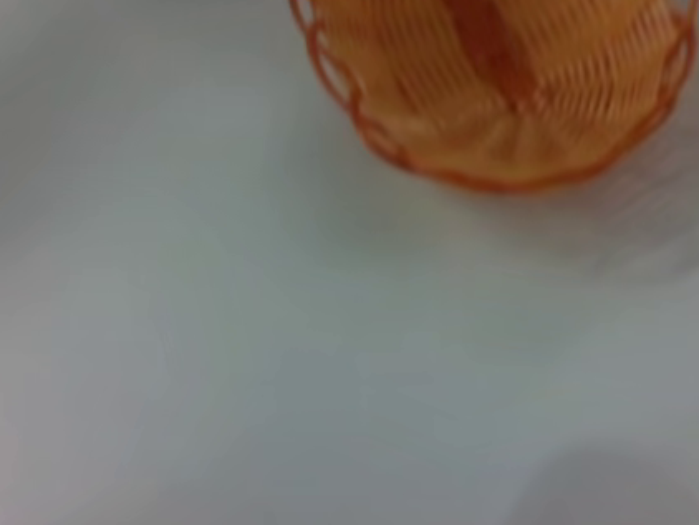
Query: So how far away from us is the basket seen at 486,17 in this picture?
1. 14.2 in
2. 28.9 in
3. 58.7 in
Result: 1. 14.2 in
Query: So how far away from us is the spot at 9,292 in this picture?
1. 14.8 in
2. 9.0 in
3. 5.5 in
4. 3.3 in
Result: 1. 14.8 in
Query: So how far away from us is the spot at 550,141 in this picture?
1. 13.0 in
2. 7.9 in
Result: 1. 13.0 in
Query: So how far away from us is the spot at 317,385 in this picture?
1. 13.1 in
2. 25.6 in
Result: 1. 13.1 in
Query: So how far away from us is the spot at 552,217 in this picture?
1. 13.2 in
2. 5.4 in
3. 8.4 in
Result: 1. 13.2 in
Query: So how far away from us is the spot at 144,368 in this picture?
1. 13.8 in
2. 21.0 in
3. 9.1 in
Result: 1. 13.8 in
